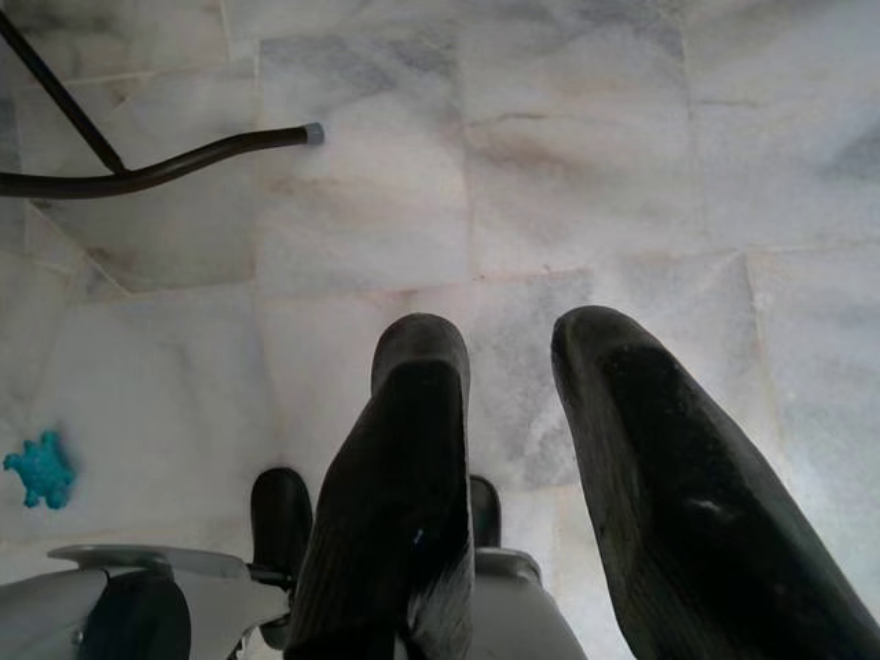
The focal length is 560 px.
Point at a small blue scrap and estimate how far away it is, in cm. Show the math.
Position in the image: (40, 470)
Edge pixels: (27, 441), (59, 509)
Size in pixels = √((59 − 27)² + (509 − 441)²) = 75 px
Actual size ≈ 9.0 cm
Depth = focal length × actual size ÷ size in pixels = 560 × 9.0 ÷ 75 = 67.2 cm
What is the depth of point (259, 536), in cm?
62.8
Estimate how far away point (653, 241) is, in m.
0.656
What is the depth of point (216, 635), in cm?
39.1
